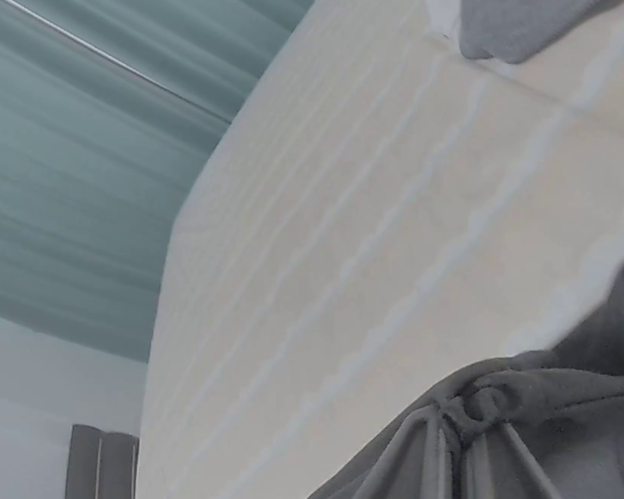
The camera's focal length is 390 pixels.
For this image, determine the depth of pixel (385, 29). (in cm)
Maybe 44.8 cm.
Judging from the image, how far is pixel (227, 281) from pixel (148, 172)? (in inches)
The distance is about 48.0 in.
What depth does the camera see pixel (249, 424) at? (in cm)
The camera is 38.8 cm from pixel (249, 424).
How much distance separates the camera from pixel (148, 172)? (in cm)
It's 163.5 cm away.
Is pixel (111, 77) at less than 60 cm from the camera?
Nope
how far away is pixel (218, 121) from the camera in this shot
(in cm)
I'd say 151.6 cm.
